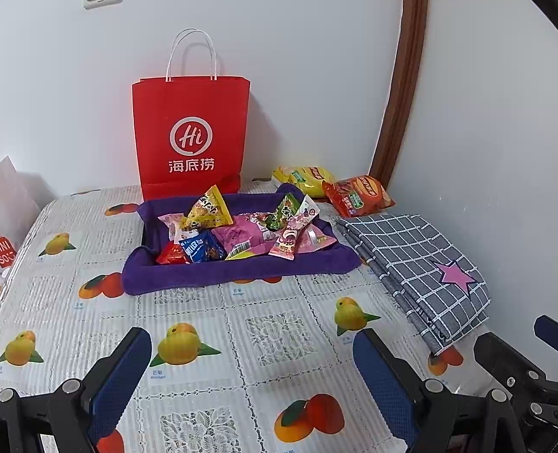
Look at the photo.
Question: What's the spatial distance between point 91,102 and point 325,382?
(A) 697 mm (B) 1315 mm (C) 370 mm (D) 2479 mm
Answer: A

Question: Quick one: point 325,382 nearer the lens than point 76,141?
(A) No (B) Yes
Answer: B

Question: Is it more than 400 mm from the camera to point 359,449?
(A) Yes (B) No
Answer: B

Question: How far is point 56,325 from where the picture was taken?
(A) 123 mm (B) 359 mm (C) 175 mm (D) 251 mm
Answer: D

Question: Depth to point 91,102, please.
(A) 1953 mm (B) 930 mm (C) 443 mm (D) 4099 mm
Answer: C

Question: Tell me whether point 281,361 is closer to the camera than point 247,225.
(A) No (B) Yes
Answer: B

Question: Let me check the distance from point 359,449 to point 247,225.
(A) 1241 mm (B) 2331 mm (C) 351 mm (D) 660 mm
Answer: C

